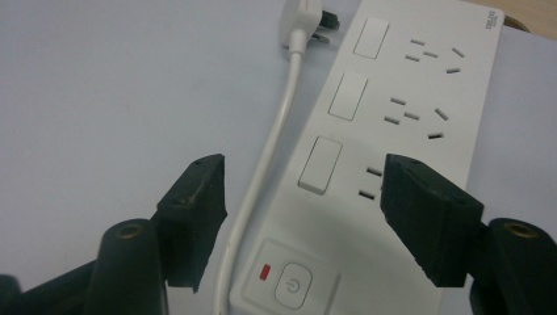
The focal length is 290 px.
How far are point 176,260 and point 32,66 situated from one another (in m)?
0.244

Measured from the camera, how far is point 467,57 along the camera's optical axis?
0.165 m

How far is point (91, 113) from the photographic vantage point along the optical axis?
19.9 cm

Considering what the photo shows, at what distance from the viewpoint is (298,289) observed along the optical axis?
0.126 meters

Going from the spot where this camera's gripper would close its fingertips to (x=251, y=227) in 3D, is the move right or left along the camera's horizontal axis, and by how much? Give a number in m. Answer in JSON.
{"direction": "left", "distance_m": 0.024}

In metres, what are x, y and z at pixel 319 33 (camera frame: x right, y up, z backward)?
(0.031, 0.091, -0.210)

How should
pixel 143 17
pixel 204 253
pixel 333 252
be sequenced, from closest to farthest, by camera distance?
1. pixel 204 253
2. pixel 333 252
3. pixel 143 17

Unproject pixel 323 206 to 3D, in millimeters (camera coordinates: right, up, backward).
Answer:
(22, -24, -139)

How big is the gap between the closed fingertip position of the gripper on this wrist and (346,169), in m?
0.042

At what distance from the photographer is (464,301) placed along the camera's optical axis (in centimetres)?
13.7

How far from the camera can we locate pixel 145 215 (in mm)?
170

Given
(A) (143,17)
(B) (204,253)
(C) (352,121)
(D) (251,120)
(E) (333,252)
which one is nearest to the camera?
(B) (204,253)

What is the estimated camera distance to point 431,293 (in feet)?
0.402

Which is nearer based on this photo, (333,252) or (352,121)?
(333,252)

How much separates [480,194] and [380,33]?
111mm

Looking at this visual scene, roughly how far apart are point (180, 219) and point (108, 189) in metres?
0.140

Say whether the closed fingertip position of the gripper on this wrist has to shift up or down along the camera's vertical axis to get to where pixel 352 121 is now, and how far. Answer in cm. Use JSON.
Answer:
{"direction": "up", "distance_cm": 2.6}

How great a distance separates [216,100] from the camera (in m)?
0.196

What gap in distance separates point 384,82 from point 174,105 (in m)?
0.137

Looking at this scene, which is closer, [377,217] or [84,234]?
[377,217]

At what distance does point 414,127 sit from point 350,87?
41mm

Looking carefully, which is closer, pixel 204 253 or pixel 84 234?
pixel 204 253

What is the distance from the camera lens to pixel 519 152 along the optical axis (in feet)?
0.548

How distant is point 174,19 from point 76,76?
8.6 cm

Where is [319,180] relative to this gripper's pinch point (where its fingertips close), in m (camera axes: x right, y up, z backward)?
(0.012, -0.005, -0.032)

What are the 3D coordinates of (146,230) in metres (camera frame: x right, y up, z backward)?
(-0.030, -0.017, -0.066)

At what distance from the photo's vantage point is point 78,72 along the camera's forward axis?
213 mm
